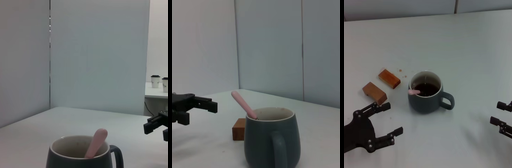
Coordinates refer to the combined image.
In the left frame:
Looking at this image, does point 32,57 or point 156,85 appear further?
point 156,85

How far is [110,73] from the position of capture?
82.1cm

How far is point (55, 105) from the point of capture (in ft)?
2.978

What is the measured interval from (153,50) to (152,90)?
558 mm

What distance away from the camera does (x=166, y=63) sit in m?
2.375

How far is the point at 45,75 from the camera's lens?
0.852 m

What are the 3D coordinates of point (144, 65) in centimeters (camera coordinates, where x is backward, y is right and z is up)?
(-78.3, 22.1, 6.6)

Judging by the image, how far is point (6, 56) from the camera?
64.7 cm

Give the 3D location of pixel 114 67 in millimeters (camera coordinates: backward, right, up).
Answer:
(-814, 116, 62)

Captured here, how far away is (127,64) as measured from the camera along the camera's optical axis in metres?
0.798

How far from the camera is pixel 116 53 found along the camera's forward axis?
80.2 cm

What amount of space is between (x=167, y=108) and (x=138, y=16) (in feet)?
4.246

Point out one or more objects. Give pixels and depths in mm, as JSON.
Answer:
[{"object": "cup", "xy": [79, 154], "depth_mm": 312}, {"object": "spoon", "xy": [96, 143], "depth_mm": 249}]

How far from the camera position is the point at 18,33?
68.7 centimetres

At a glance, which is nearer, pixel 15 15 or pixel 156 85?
pixel 15 15

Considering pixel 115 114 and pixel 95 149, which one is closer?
pixel 95 149

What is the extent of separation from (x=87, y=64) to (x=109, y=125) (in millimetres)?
274

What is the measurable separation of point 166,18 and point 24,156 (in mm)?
2293
